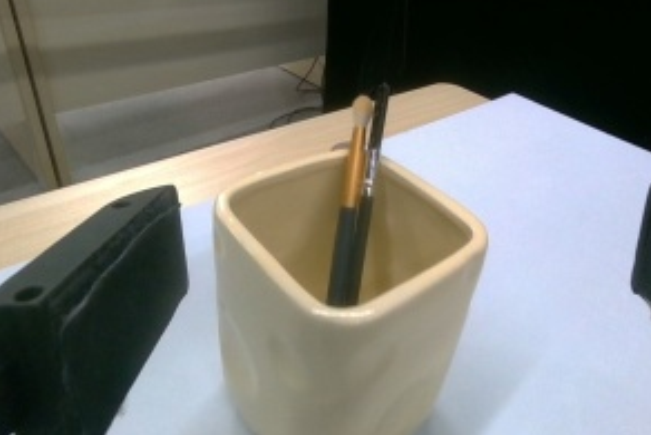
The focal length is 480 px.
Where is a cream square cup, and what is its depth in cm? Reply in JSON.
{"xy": [333, 369], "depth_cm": 14.6}
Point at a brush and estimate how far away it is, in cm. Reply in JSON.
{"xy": [344, 246], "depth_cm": 20.7}
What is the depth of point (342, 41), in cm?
139.5
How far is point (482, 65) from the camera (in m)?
1.317
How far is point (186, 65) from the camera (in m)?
1.480
